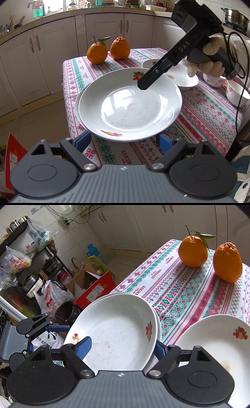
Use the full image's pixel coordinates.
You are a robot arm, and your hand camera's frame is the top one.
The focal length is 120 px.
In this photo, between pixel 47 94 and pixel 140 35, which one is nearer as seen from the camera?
pixel 47 94

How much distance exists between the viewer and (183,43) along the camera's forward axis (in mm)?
122

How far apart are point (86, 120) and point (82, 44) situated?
3.194ft

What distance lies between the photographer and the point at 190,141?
18.2 cm

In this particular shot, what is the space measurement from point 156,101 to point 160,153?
9.3 cm

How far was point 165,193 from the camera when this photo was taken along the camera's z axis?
0.131ft

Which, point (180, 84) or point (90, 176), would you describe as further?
point (180, 84)

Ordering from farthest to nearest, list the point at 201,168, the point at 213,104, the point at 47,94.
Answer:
the point at 47,94 → the point at 213,104 → the point at 201,168

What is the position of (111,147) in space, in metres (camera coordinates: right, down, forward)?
(-0.020, 0.068, 0.176)

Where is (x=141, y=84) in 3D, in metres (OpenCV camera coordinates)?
(0.026, -0.030, 0.170)

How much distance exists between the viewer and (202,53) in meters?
0.16

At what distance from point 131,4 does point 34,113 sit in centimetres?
177.0

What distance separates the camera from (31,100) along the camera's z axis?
0.92 m

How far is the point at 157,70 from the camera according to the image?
15.1 centimetres

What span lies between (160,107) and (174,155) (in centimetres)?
13.5

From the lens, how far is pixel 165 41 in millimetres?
1045

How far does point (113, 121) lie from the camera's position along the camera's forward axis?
0.622ft

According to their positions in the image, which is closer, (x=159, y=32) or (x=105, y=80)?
(x=105, y=80)

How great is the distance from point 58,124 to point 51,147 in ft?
3.18

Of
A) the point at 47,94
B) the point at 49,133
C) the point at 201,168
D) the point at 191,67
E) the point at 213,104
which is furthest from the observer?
the point at 47,94

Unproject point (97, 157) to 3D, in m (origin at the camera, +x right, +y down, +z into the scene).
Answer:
(-0.039, 0.079, 0.160)

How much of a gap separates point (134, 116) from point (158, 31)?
1261 millimetres

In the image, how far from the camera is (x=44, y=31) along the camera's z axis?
0.63 meters
